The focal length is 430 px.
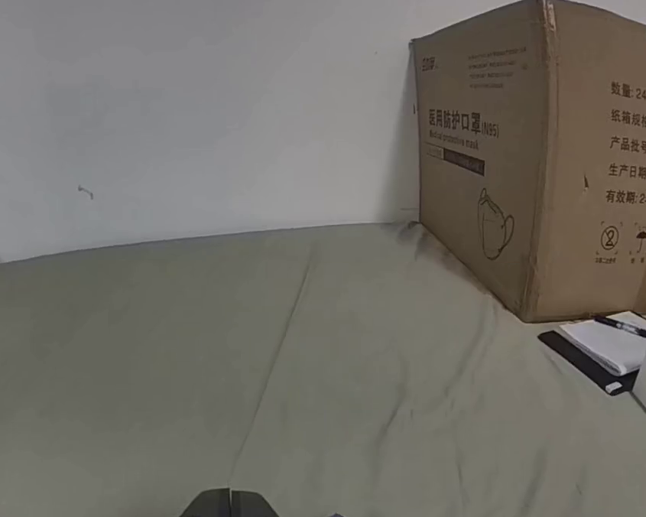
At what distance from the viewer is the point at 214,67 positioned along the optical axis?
1036 mm

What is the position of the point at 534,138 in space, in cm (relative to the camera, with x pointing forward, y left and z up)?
(61.3, -32.7, 18.4)

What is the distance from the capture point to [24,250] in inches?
43.57

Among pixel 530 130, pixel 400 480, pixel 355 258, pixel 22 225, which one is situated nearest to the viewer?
pixel 400 480

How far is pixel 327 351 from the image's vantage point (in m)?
0.587

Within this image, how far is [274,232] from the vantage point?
3.728 ft

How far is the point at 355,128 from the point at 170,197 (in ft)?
1.754

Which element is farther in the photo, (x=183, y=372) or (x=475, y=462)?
(x=183, y=372)

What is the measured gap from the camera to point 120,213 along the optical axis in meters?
1.122

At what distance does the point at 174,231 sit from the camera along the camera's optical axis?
1.162 metres

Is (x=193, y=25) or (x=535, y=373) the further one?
(x=193, y=25)

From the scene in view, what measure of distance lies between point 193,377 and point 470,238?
2.061 ft

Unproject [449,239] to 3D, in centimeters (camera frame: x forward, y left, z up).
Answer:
(101.7, -29.9, 4.8)

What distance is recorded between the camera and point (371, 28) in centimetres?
105.8

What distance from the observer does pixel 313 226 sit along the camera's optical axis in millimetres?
1182

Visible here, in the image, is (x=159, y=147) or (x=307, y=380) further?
(x=159, y=147)

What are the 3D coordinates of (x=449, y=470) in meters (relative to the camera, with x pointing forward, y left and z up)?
(0.385, -0.132, -0.200)

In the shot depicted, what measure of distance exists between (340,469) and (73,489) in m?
0.267

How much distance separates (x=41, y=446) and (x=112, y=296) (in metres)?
0.440

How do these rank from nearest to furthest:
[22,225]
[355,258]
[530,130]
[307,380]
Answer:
[307,380] → [530,130] → [355,258] → [22,225]

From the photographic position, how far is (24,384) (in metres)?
0.495

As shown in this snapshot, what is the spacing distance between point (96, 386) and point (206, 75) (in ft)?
2.768

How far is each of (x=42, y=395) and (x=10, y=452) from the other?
116mm
